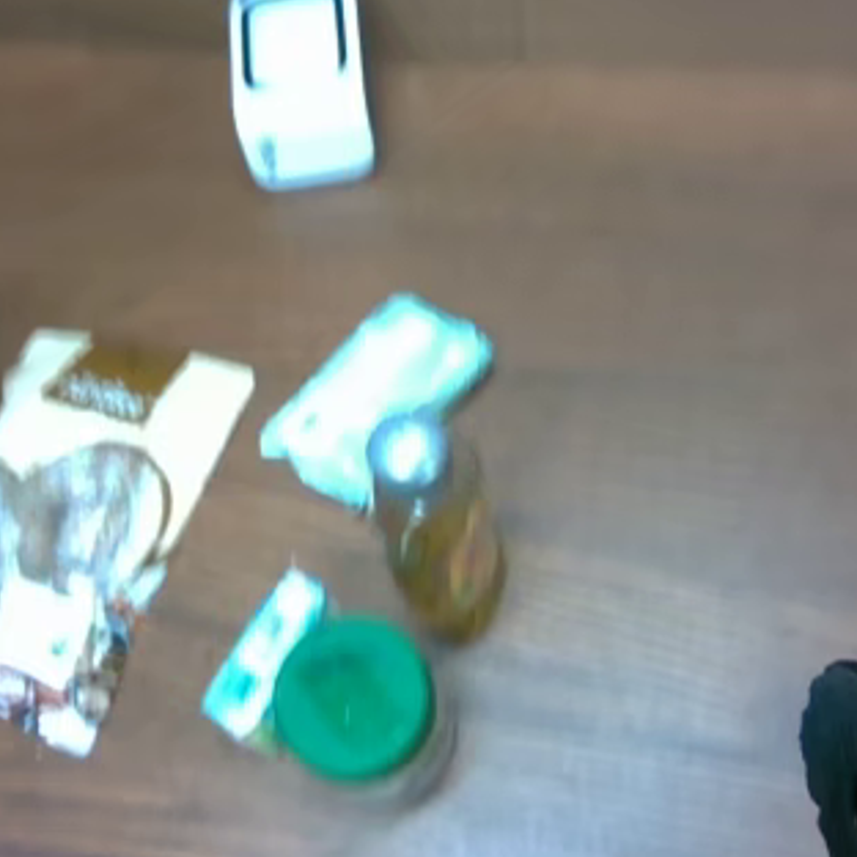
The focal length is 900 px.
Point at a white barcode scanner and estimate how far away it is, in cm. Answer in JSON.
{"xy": [295, 75], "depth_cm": 59.5}
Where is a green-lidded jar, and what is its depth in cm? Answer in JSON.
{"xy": [350, 704], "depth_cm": 36.1}
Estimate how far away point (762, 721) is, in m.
0.401
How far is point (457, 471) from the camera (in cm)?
34.7
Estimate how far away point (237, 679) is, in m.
0.409
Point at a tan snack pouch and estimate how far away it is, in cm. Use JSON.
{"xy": [70, 523], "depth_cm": 49.8}
